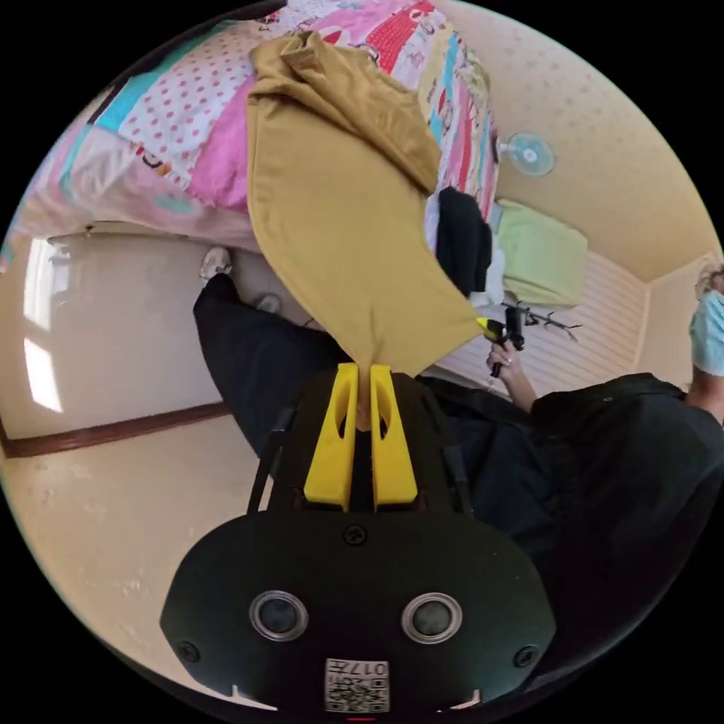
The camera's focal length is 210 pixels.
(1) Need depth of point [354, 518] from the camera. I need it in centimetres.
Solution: 5.0 cm
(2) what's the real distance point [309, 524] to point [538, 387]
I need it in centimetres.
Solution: 260.6 cm
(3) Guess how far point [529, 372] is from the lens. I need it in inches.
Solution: 75.0 in
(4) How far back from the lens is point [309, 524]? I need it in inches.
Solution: 1.9 in
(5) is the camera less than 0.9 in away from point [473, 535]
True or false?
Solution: false
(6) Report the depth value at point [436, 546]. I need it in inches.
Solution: 1.7 in
